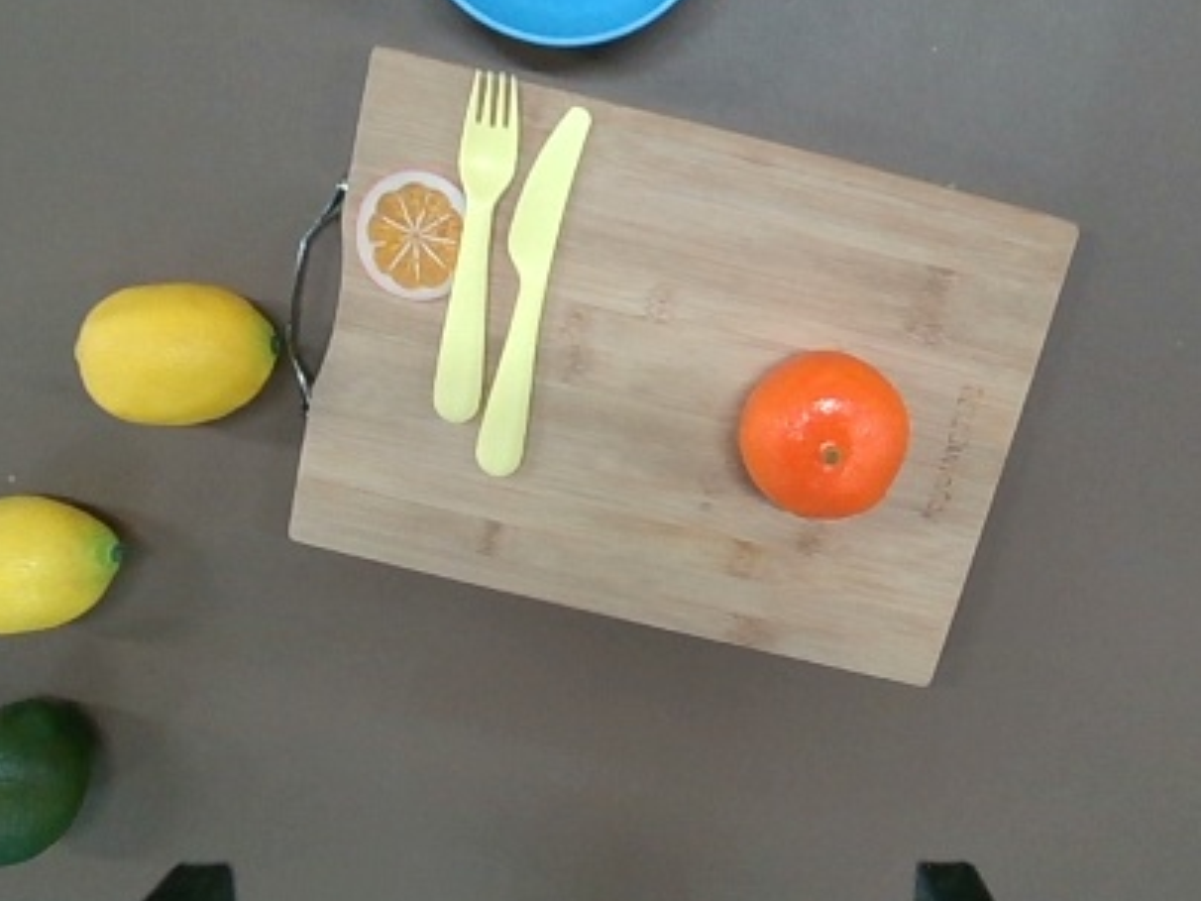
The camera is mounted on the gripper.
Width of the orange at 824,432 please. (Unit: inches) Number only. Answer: 2.9
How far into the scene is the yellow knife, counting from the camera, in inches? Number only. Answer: 20.5
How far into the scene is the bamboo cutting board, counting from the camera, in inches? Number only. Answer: 20.9
